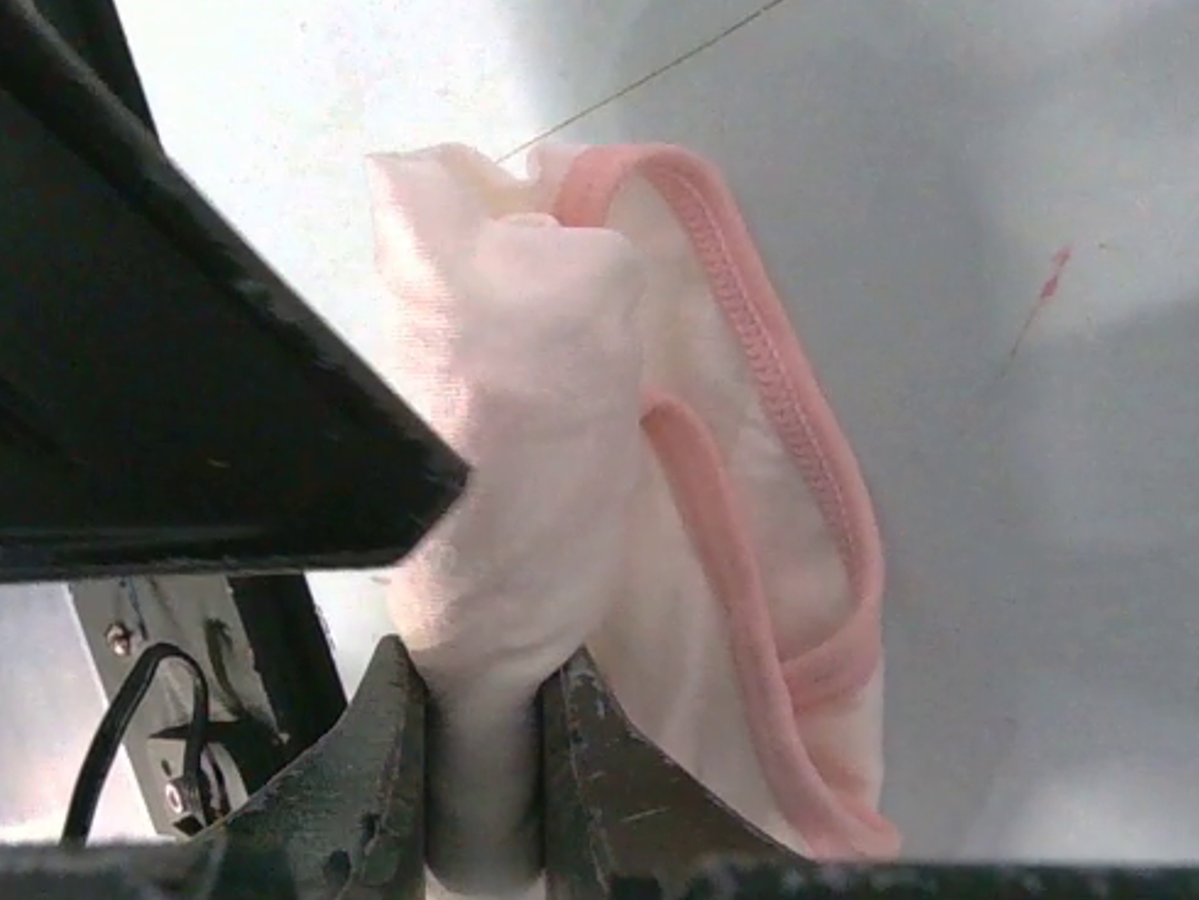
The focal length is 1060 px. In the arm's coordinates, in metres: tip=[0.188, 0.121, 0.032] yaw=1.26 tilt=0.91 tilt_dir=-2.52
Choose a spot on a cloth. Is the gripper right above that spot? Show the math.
Cloth: at (659, 534)
Going straight down, the gripper lands at: (621, 601)
Gap right in the image ~ 0.012 m
Gap up in the image ~ 0.018 m
Image right, in the arm's axes = (cos(yaw), sin(yaw)) = (cos(1.26), sin(1.26)) = (0.306, 0.952)
Image up, in the arm's axes = (-sin(yaw), cos(yaw)) = (-0.952, 0.306)
Move = gap right * image right + gap up * image up = 0.012 * (0.306, 0.952) + 0.018 * (-0.952, 0.306) = (-0.013, 0.017) m
New position = tip + move = (0.188, 0.121) + (-0.013, 0.017) = (0.175, 0.138) m
Distance to move = sqrt((-0.013)**2 + 0.017**2) = 0.021 m
Lined up (within 0.02 m)? 0.021 >= 0.02, so no
